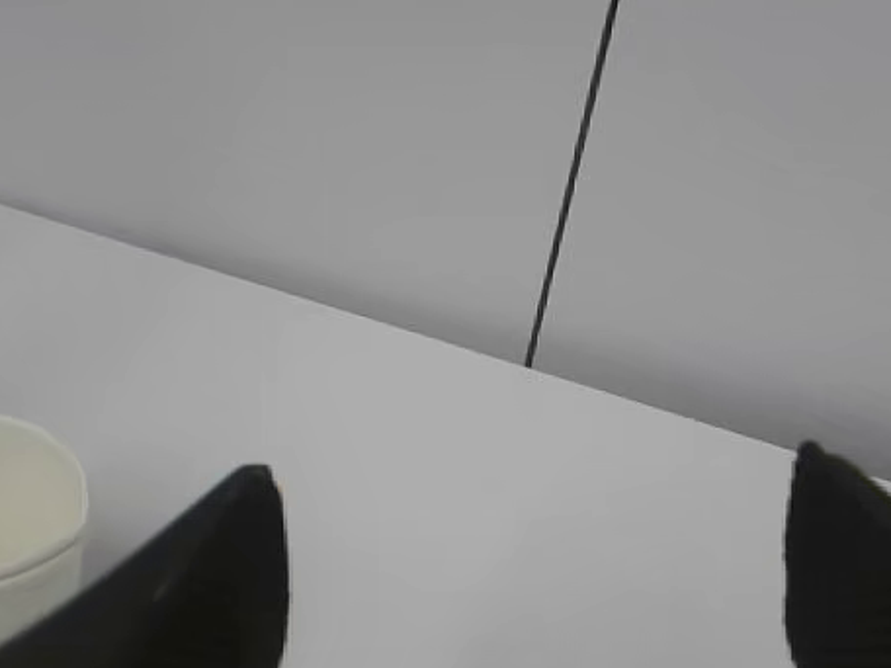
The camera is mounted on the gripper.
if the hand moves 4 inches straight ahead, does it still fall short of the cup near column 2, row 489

Yes

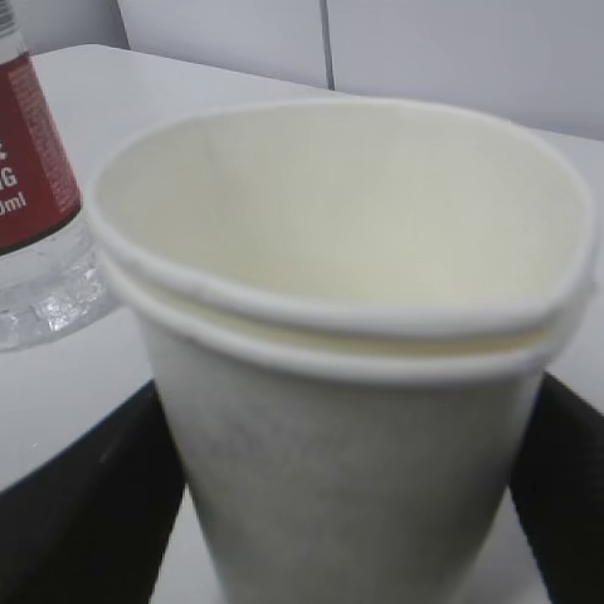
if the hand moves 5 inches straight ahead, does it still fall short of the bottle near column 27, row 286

No

